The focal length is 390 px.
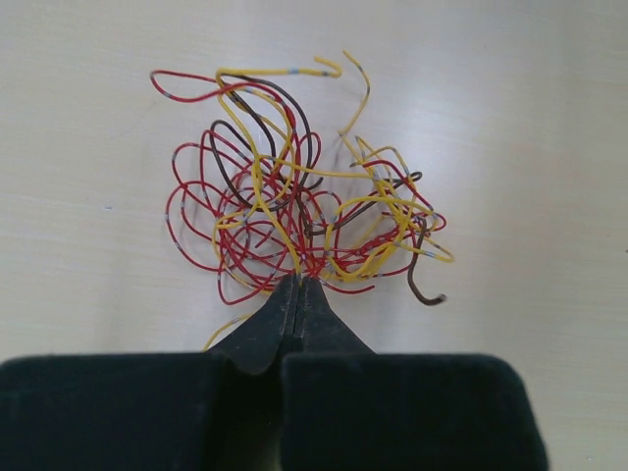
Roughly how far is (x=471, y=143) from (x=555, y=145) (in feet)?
0.17

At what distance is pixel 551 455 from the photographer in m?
0.21

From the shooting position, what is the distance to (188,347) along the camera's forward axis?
0.657ft

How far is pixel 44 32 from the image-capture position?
209 millimetres

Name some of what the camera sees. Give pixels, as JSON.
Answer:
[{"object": "cables", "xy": [294, 196]}]

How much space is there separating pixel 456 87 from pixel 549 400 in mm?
186

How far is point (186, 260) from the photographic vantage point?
8.03 inches

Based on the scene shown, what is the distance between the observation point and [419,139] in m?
0.22

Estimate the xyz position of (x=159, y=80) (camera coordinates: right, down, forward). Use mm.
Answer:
(-87, -89, 211)

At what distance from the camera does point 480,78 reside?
8.90 inches

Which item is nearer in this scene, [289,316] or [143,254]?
[289,316]

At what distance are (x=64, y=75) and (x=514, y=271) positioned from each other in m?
0.27

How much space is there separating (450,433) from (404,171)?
0.20 m

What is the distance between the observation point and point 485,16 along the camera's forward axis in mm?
230

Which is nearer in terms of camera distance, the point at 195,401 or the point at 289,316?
the point at 195,401

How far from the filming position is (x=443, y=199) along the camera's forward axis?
217 millimetres

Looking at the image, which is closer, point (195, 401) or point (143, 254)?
point (195, 401)

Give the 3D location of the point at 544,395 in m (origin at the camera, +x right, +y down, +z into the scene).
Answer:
(0.127, 0.086, 0.212)
